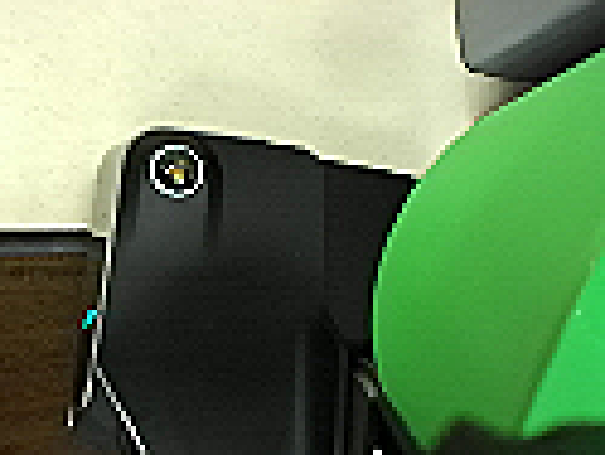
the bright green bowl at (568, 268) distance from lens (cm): 9
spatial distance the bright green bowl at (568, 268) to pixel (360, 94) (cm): 89
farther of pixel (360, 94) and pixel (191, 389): pixel (360, 94)
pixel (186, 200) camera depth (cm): 46
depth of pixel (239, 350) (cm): 44
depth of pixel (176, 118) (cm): 77
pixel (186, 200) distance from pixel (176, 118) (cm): 36
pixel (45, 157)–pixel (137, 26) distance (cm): 27
